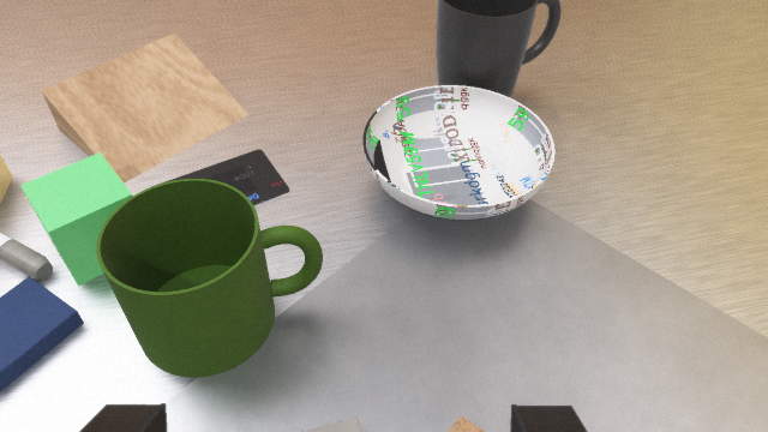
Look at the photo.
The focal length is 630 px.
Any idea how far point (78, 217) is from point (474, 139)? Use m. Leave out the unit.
0.28
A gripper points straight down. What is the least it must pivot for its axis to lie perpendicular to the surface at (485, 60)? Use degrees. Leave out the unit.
87
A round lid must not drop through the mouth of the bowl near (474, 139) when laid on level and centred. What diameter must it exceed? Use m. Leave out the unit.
0.13
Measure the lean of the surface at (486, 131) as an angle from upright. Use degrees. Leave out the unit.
59
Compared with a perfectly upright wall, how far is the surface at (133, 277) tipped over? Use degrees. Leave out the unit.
0
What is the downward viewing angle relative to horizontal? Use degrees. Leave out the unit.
46
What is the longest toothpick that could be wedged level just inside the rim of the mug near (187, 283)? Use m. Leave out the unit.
0.08
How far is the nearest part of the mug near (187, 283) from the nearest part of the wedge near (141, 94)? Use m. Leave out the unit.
0.10
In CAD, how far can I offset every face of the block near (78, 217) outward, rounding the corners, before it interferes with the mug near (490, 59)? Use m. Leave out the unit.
0.25
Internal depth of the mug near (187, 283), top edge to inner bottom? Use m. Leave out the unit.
0.07
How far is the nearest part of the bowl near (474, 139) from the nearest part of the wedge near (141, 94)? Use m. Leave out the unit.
0.11
